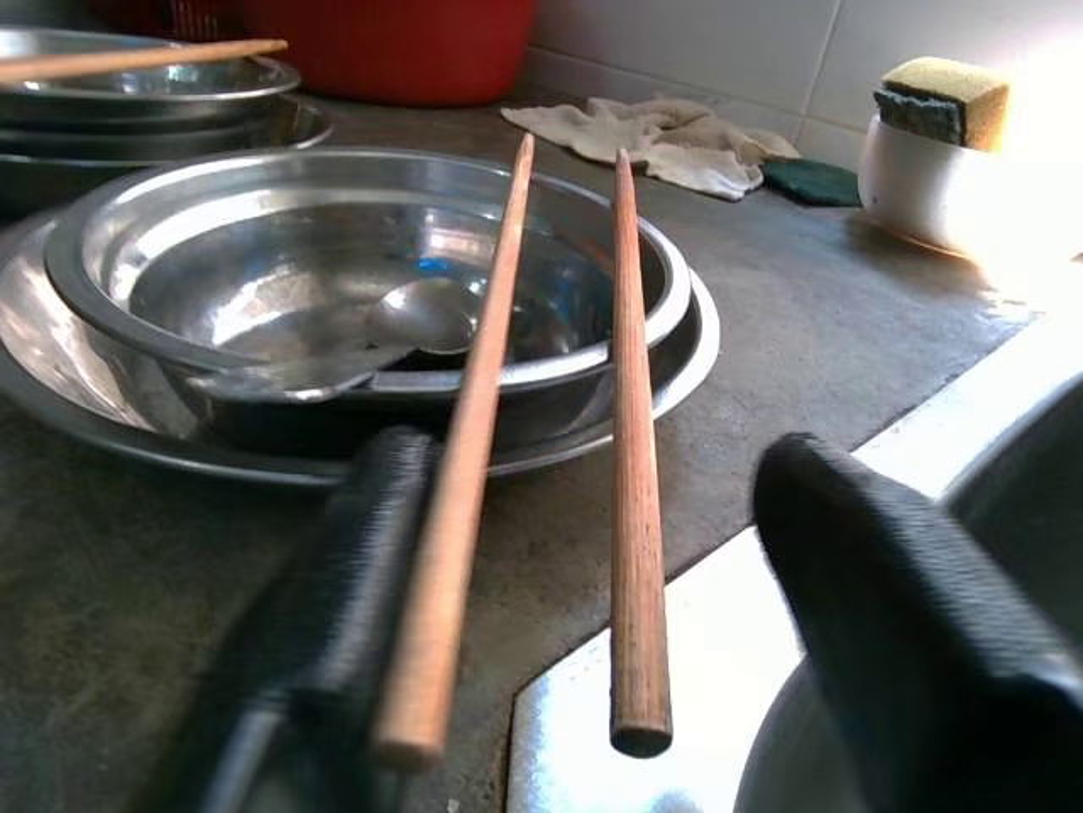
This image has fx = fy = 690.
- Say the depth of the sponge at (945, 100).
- 0.341 m
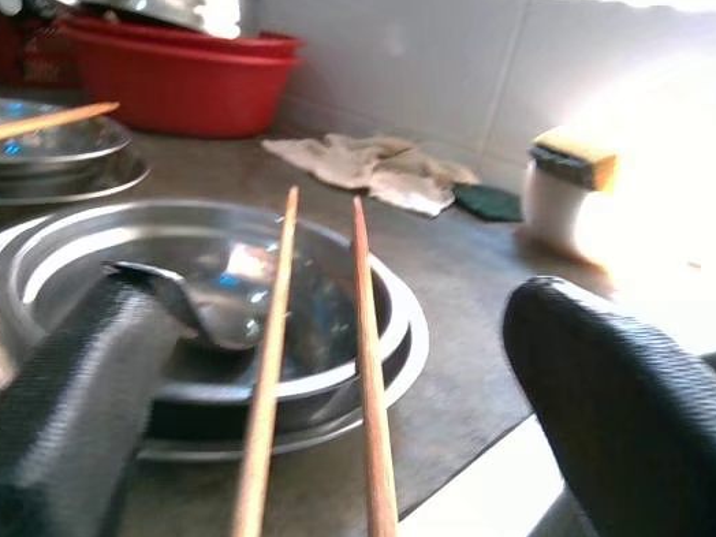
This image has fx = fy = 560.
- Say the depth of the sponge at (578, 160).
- 0.392 m
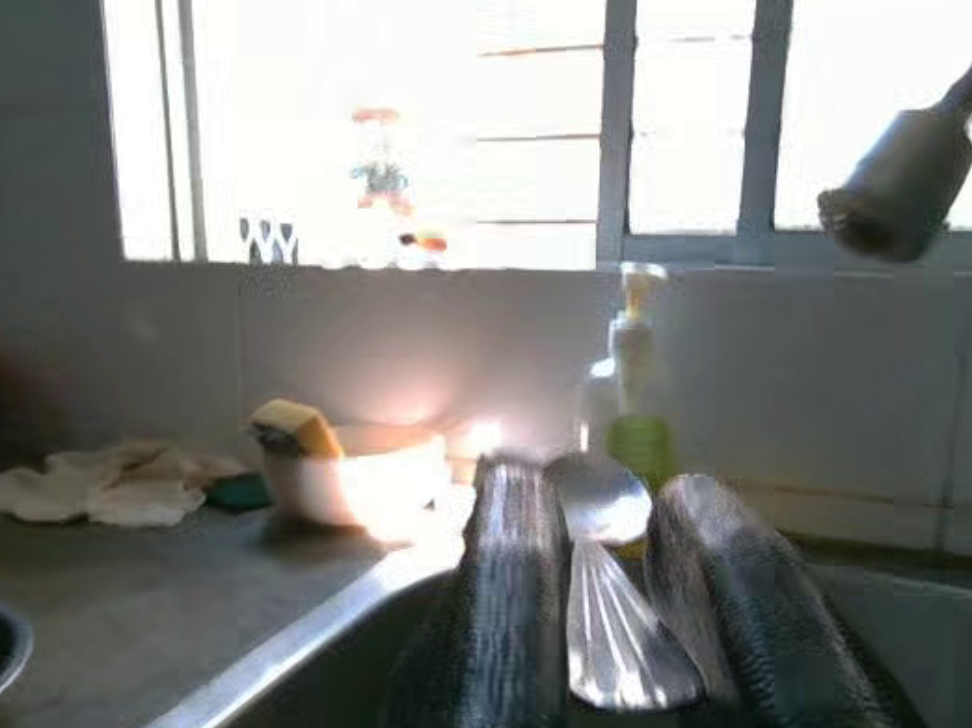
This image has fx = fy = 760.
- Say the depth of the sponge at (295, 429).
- 0.510 m
